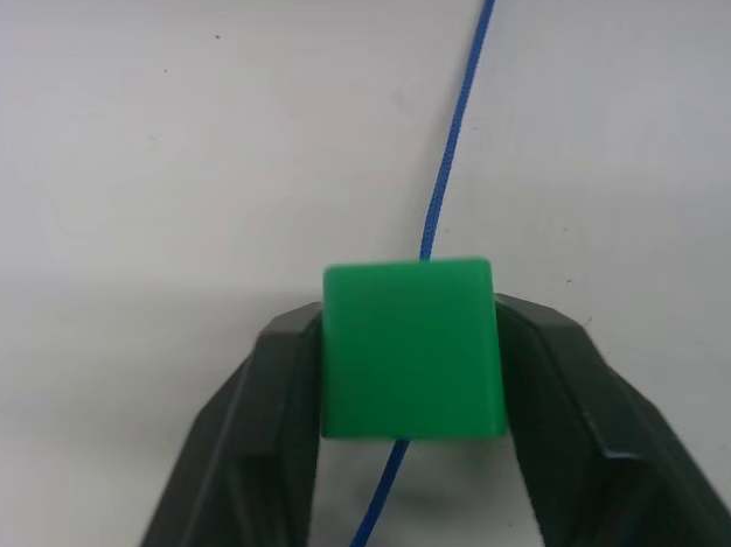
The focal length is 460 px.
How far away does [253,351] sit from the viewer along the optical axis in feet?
0.242

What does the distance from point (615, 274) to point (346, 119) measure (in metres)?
0.077

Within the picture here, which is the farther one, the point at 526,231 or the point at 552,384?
the point at 526,231

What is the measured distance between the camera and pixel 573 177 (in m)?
0.111

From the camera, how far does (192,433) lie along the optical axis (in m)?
0.065

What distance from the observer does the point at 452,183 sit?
0.114 meters

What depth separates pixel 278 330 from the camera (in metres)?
0.080

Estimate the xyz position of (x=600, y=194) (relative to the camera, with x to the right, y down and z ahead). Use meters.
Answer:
(0.057, -0.019, 0.110)

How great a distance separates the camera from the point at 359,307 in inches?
3.20

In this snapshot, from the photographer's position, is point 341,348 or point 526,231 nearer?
point 341,348

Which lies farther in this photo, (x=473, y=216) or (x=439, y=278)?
(x=473, y=216)

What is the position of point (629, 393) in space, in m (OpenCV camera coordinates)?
(0.036, 0.016, 0.062)

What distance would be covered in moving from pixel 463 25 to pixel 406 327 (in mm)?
91

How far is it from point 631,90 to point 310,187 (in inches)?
3.39

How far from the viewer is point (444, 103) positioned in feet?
0.391

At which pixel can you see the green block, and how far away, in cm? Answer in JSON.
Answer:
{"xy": [410, 346], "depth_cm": 7.7}

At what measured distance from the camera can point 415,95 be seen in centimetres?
12.1

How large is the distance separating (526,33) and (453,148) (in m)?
0.039
